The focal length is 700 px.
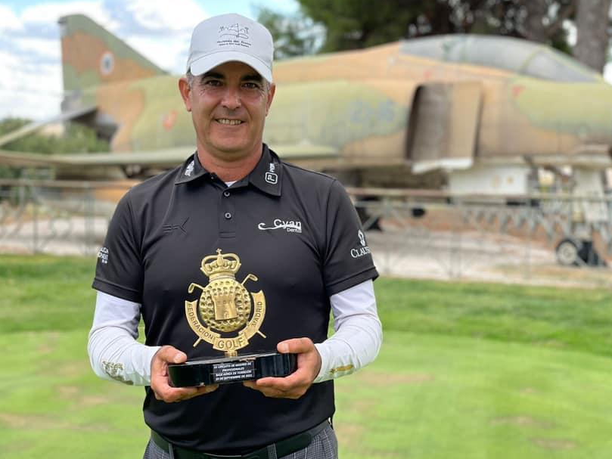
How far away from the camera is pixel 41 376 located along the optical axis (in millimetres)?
4992

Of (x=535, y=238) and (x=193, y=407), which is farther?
(x=535, y=238)

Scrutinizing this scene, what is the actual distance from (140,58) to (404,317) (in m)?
13.8

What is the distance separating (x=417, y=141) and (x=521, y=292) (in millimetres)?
4223

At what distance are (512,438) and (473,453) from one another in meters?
0.35

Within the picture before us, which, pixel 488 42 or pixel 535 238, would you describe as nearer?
pixel 488 42

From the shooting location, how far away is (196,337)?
1.68m

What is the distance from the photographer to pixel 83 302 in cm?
815

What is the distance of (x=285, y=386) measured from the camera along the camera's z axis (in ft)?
4.83

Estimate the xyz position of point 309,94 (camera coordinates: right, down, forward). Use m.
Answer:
(0.06, -2.58, 13.46)

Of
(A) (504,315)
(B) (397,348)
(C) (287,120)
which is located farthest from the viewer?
(C) (287,120)

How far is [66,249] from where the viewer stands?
1340 centimetres

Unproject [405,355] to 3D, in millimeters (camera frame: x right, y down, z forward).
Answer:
(803, 1008, 5651)

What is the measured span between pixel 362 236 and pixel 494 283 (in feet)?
27.1

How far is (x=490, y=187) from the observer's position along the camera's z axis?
12.0m

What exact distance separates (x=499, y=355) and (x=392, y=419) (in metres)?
1.90

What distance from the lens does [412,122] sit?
40.5 feet

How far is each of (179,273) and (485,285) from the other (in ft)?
27.3

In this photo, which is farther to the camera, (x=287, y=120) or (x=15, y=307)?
(x=287, y=120)

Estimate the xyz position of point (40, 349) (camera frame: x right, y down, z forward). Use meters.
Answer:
(-2.14, 0.97, 5.76)

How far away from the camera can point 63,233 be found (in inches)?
661

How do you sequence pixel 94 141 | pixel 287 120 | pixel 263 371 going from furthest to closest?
pixel 94 141, pixel 287 120, pixel 263 371

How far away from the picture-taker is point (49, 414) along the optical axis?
13.7 feet
